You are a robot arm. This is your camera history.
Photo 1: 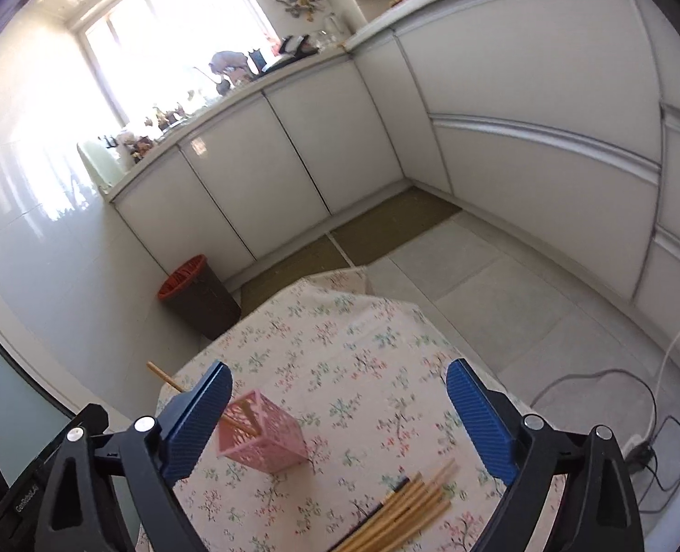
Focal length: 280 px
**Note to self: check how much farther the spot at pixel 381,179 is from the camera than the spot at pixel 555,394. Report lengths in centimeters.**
Approx. 84.6 cm.

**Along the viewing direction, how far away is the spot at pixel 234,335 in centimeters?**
Approx. 57.3 cm.

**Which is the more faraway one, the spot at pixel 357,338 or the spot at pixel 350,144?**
The spot at pixel 350,144.

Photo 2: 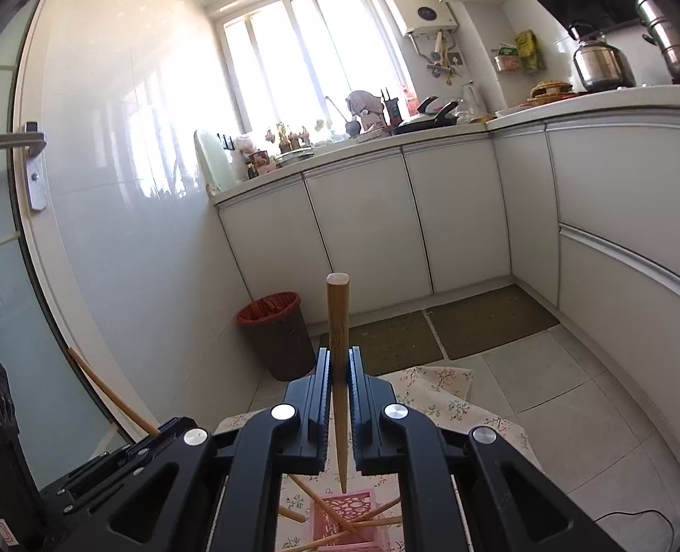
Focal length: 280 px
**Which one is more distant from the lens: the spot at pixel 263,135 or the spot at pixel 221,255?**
The spot at pixel 263,135.

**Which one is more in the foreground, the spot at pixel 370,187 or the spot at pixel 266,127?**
The spot at pixel 370,187.

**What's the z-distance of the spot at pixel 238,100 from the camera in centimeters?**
Approx. 151.3 cm.

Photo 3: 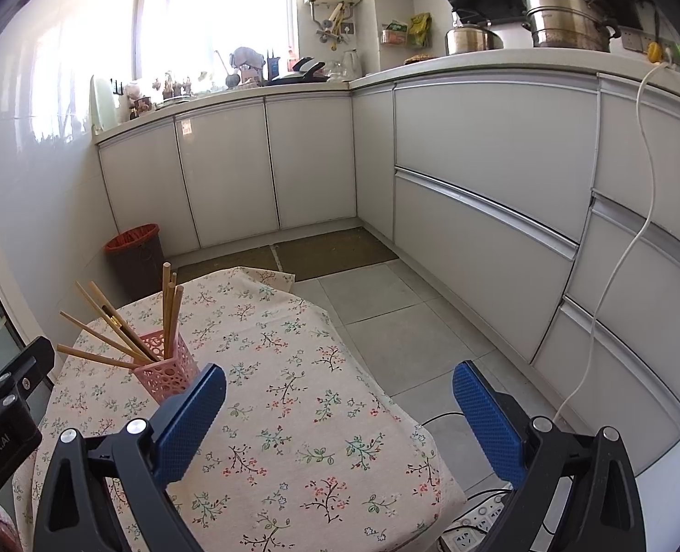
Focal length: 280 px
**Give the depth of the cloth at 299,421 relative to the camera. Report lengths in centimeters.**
Approx. 32.7 cm.

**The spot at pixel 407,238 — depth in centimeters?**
Approx. 102.8 cm.

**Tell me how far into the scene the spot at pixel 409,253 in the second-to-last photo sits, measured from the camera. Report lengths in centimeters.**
Approx. 115.1 cm.

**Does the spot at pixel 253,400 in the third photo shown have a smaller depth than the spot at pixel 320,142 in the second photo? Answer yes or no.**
Yes.

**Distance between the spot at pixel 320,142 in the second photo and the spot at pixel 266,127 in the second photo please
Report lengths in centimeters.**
Approx. 37.1 cm.

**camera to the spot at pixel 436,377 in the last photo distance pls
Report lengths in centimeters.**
Approx. 66.8 cm.

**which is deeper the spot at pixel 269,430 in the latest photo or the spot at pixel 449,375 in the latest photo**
The spot at pixel 449,375 in the latest photo.

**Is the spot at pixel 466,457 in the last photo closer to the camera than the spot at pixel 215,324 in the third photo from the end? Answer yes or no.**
Yes.

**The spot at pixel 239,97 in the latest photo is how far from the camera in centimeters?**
Approx. 96.8 cm.

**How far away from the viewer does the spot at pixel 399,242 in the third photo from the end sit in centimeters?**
Approx. 105.1 cm.

